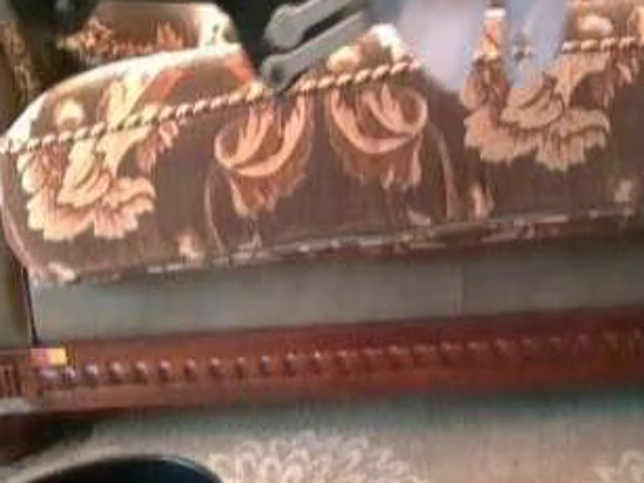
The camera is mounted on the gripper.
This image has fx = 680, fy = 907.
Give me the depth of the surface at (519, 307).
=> It's 976 mm away.
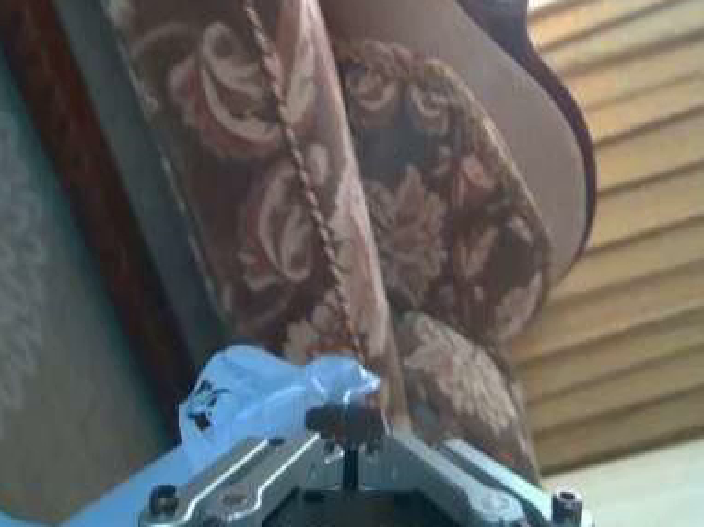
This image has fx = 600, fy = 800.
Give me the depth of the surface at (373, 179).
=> It's 1416 mm away.
